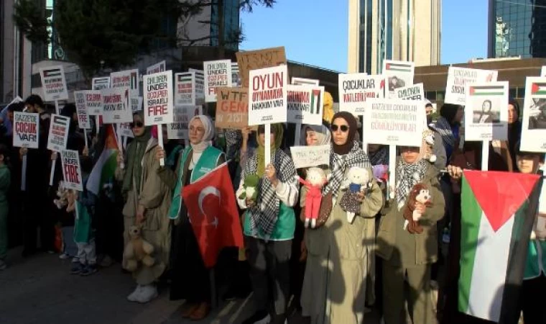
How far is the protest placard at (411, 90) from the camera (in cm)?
735.9
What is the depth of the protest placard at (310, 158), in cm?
482.0
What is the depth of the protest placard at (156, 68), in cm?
845.3
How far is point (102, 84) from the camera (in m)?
10.000
